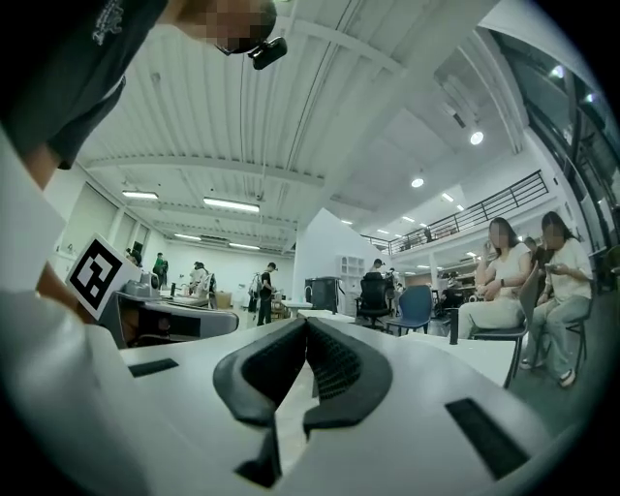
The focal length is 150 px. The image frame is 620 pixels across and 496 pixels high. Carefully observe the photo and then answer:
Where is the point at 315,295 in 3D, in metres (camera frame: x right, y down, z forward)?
(0.131, 1.064, 3.000)

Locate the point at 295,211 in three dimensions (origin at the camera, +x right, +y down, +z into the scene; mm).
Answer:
(-317, -817, 3487)

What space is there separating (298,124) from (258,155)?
0.783 m

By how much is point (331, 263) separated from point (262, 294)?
2.081 metres

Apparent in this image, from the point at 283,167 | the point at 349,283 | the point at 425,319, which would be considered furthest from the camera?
the point at 349,283

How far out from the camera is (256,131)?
1526mm

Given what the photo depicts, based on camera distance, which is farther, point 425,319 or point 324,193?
point 324,193

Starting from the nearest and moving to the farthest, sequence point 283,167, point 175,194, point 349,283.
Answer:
point 283,167 → point 175,194 → point 349,283

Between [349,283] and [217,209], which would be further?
[349,283]

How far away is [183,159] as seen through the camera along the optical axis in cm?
171.7

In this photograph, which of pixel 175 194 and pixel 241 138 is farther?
pixel 175 194

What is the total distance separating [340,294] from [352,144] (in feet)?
9.089

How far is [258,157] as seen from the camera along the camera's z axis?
194.3 centimetres

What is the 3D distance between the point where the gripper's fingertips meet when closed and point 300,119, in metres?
1.990

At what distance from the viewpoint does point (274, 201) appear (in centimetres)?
311.4

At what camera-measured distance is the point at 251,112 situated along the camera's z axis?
50.30 inches

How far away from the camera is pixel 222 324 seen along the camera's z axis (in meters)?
0.137

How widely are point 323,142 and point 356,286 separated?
12.658 ft

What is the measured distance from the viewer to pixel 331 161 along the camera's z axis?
1.988 m

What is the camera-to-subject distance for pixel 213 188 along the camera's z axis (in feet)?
8.594

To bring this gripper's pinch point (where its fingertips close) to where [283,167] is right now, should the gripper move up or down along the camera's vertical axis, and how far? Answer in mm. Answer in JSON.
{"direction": "up", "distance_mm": 1296}

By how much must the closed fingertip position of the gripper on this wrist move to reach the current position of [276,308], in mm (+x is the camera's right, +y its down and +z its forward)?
(-852, 1615, 3559)

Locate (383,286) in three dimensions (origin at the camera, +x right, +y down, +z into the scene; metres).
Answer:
(1.348, 0.744, 2.465)

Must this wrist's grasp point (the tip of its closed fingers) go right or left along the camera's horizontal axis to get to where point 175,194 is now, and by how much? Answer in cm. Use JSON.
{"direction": "left", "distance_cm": 315.2}

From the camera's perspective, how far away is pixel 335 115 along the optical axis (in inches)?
52.11

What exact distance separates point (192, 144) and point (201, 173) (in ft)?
2.264

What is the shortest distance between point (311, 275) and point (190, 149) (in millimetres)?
3548
